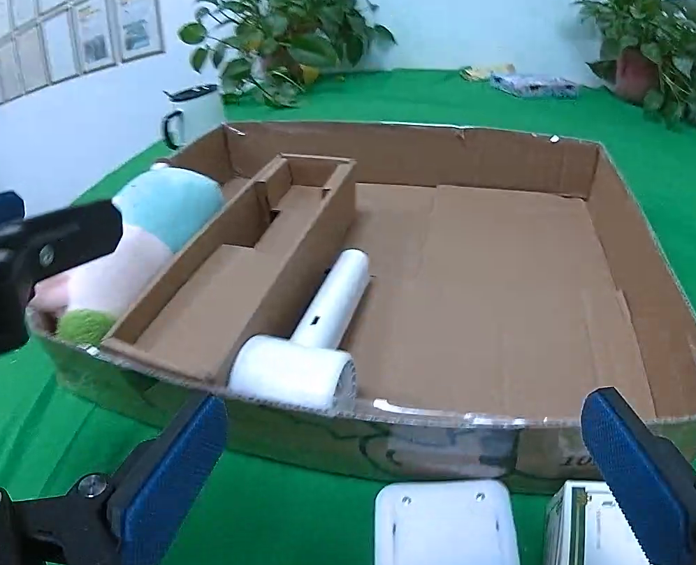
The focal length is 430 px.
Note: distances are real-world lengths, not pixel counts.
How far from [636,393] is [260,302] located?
9.53 inches

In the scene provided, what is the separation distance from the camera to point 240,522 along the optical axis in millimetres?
200

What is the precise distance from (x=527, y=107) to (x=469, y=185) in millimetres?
449

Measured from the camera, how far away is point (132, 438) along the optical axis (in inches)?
9.53

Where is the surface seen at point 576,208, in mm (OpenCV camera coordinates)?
(243, -79, 411)

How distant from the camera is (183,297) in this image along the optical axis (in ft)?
0.85

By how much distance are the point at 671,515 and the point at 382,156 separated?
45.9 cm

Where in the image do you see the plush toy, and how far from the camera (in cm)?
[149,237], 26.6 cm

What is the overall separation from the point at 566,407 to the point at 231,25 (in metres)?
1.21

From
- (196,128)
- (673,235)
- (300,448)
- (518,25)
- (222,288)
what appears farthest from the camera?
(518,25)

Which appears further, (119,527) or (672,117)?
(672,117)

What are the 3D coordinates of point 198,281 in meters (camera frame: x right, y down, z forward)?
(-0.099, 0.000, 0.272)

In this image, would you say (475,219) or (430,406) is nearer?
(430,406)

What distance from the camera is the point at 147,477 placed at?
72 mm

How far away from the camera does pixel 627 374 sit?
9.32 inches

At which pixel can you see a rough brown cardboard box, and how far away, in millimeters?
[668, 313], 214 millimeters

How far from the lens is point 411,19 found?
1036 millimetres

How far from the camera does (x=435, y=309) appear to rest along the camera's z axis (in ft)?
1.03

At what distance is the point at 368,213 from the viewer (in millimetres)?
435

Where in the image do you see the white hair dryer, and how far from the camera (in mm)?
(325,334), 248 mm
